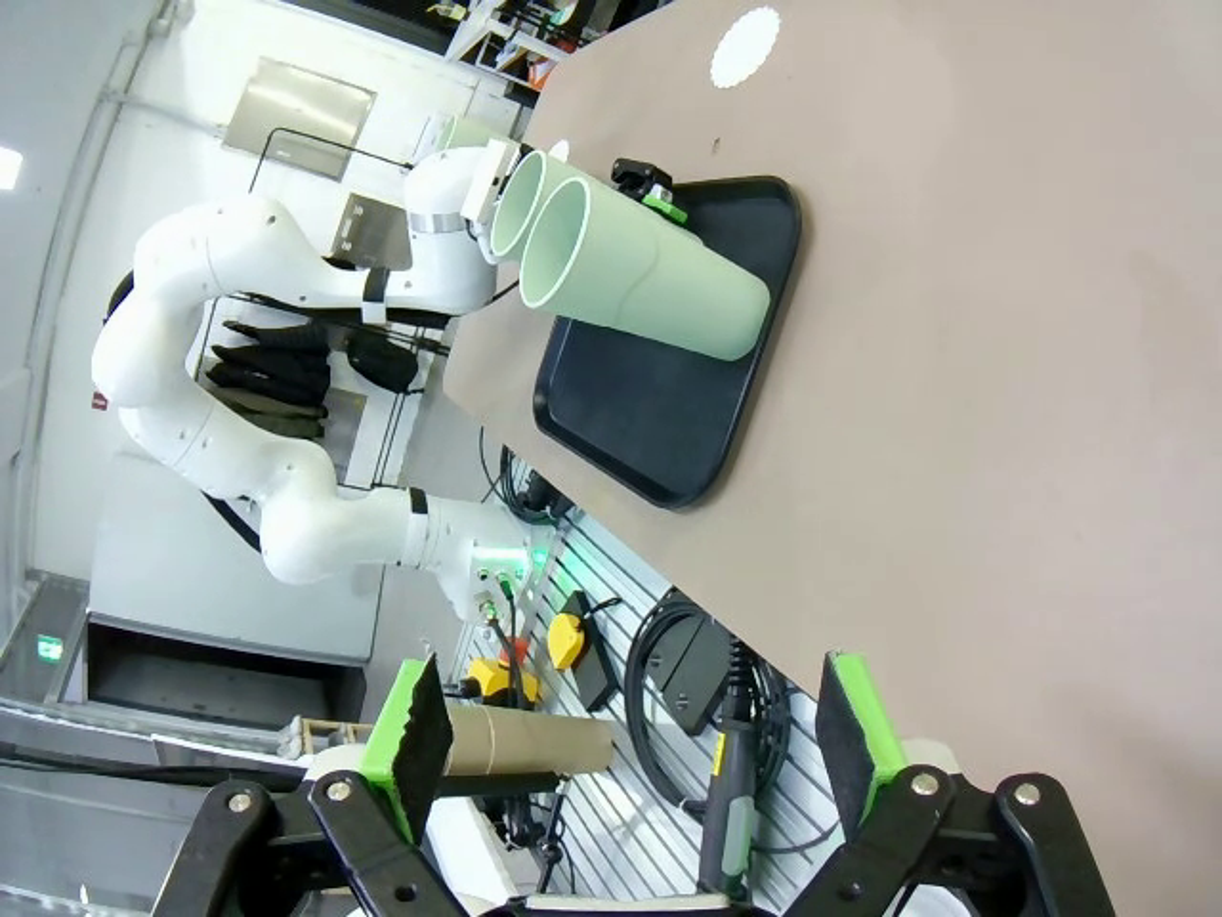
depth from camera, the cardboard tube at (x=499, y=740) vs the cup at (x=608, y=262): farther
toward the black tray at (x=646, y=409), the camera-relative depth direction for the cup at (x=608, y=262): farther
Looking at the image, the cup at (x=608, y=262) is positioned relative to the black tray at (x=646, y=409) in this vertical direction: up.
Toward the cardboard tube at (x=499, y=740), the cup at (x=608, y=262) must move in the image in this vertical direction: down.
